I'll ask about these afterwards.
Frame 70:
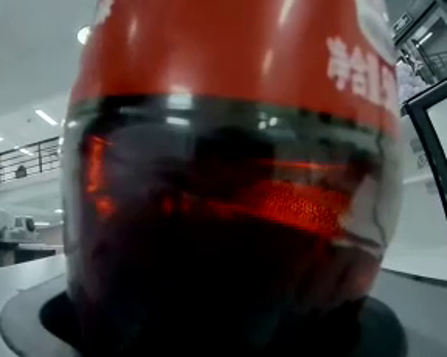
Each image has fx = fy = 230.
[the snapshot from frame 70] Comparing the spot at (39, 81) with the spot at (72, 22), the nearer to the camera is the spot at (72, 22).
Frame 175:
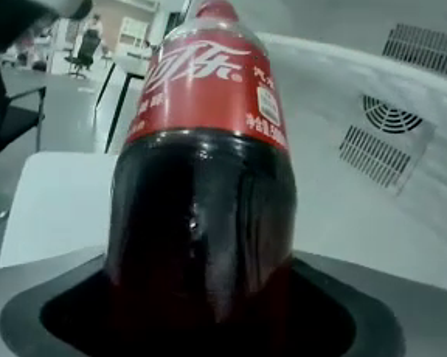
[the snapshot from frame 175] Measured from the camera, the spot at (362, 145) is 1 foot away.
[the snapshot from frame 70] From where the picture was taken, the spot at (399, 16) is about 9 feet away.
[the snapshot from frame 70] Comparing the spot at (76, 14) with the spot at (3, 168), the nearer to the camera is the spot at (76, 14).
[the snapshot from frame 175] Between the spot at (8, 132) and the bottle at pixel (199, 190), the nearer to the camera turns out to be the bottle at pixel (199, 190).
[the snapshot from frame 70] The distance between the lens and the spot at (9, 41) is 11 feet.
